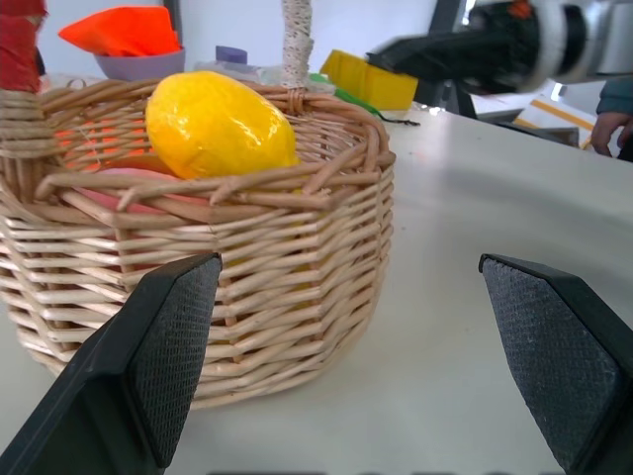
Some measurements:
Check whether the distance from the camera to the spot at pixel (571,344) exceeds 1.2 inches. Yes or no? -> Yes
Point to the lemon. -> (219,123)
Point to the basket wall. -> (258,298)
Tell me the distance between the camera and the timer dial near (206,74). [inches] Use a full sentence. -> I can't answer that: there isn't a timer dial in the photo.
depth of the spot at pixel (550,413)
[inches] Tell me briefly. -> The spot at pixel (550,413) sits about 2.9 inches away.
